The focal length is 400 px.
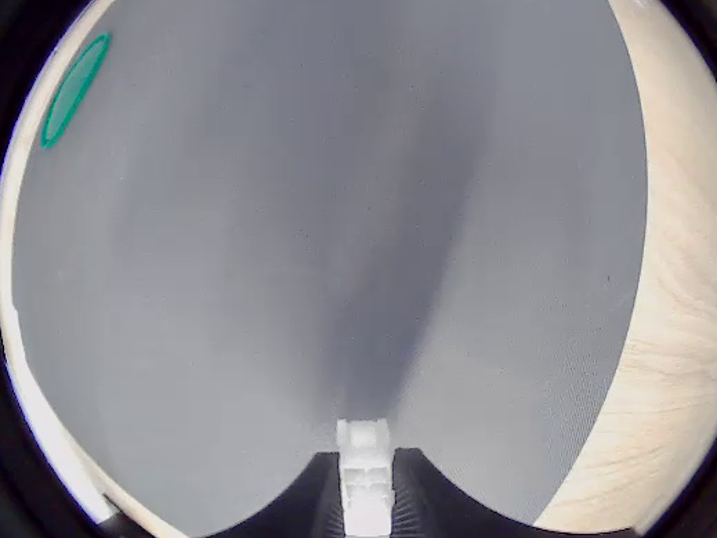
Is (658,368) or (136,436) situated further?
(136,436)

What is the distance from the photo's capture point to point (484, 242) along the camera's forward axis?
0.094m

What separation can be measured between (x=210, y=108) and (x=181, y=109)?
0.044 ft

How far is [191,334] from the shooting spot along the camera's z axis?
4.08 inches

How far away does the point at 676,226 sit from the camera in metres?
0.084

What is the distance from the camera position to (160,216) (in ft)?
0.346

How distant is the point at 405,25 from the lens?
0.096m

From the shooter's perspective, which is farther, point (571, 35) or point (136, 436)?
point (136, 436)

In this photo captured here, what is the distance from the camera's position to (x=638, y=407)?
8.6 cm

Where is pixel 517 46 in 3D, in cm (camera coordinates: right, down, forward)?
(4.8, -6.9, 9.1)

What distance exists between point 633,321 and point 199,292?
130 mm

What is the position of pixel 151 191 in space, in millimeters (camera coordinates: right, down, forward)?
(-69, -24, 106)

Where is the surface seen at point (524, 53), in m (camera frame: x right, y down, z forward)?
(0.050, -0.066, 0.091)

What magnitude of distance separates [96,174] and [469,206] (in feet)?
0.459

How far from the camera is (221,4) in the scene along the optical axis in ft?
0.346

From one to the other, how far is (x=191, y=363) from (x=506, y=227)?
0.318 feet

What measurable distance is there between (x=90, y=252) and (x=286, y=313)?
0.300 ft

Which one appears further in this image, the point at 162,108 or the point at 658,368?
the point at 162,108

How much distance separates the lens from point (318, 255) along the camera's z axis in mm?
99

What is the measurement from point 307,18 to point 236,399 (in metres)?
0.121

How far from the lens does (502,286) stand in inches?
3.66
